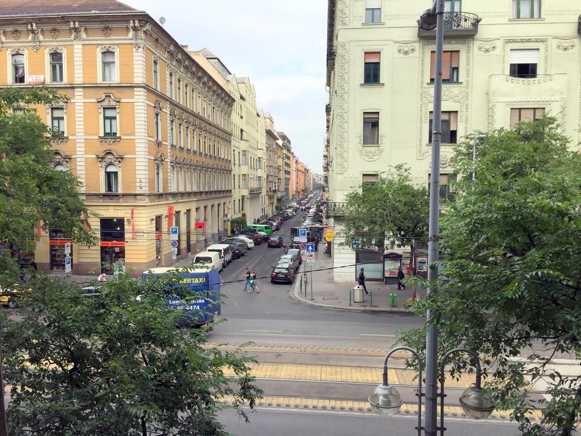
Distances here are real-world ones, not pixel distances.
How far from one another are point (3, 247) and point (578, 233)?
31770mm

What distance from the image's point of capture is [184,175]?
1558 inches

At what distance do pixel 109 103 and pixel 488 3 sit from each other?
83.9 ft

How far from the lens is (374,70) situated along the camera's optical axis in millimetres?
28250

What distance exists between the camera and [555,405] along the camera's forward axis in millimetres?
5527

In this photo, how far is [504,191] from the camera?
7.57 meters

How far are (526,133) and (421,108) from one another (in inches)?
297

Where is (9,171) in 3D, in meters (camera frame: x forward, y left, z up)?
(10.96, 7.05, 1.16)

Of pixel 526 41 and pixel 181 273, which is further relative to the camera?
pixel 526 41

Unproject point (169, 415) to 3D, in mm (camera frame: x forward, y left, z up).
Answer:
(6125, 1692, -2766)

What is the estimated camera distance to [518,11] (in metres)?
26.8

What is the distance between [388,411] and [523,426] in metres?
1.95

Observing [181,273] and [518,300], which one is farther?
[181,273]

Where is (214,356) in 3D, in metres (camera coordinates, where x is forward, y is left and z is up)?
(7.07, 1.23, -2.24)

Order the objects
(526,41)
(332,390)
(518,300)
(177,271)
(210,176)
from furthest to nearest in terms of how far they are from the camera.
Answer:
(210,176) > (526,41) > (332,390) > (177,271) > (518,300)

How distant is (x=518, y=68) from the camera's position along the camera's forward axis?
89.2 feet

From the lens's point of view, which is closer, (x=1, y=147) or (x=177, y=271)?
(x=177, y=271)

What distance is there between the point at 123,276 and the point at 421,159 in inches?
947

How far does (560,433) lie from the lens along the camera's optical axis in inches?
246

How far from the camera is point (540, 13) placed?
2666 centimetres

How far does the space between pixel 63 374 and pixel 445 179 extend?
25209mm

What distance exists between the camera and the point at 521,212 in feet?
20.4

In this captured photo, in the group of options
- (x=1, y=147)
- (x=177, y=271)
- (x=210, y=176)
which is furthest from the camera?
(x=210, y=176)
